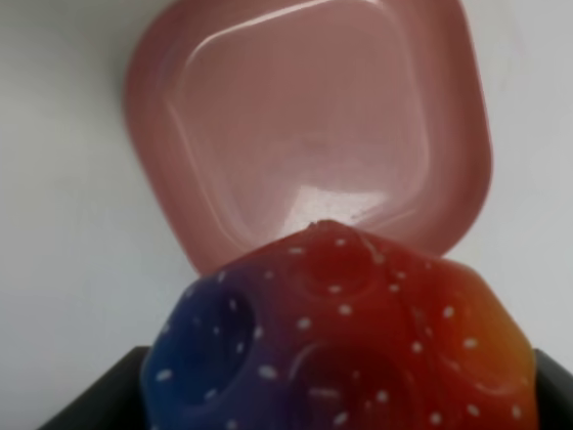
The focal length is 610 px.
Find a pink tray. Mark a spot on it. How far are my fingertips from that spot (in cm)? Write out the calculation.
Where the fingertips would meet: pixel (339, 400), depth ≈ 12.0 cm
Pink tray: pixel (308, 127), depth ≈ 25.3 cm
Forward = object depth - fingertip depth = 25.3 - 12.0 = 13.3 cm
Right of the fingertips ≈ -0.7 cm
Down from the fingertips ≈ -7.8 cm
Total distance = √(forward² + right² + down²) = √(13.3² + (-0.7)² + (-7.8)²) = 15.4 cm
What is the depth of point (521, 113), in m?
0.28
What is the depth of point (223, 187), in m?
0.25
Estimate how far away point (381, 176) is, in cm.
26.7
